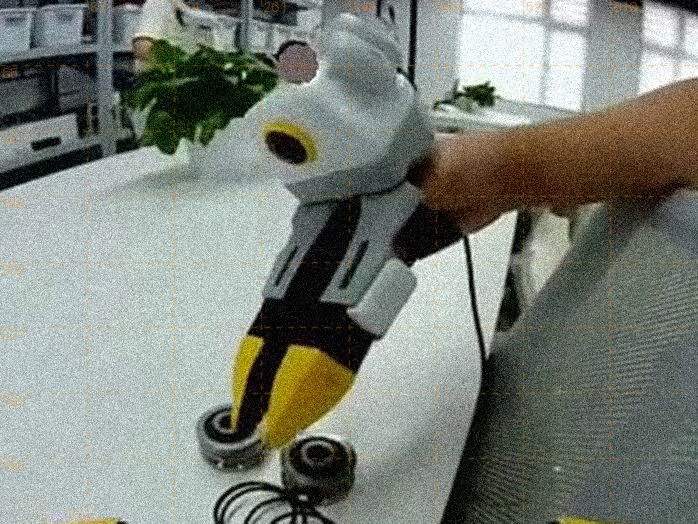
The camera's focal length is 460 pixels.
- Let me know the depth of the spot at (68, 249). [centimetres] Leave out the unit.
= 55
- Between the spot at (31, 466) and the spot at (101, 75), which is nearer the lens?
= spot at (31, 466)
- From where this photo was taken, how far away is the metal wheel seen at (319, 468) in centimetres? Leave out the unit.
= 23
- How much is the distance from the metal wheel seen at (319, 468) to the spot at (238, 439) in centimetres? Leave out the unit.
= 5
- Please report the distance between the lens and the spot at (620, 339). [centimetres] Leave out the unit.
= 22
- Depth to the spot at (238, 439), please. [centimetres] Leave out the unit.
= 24
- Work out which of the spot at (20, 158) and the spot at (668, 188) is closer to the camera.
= spot at (668, 188)
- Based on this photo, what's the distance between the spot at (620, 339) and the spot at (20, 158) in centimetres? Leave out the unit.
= 251
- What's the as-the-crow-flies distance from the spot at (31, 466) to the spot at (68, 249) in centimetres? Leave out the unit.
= 41
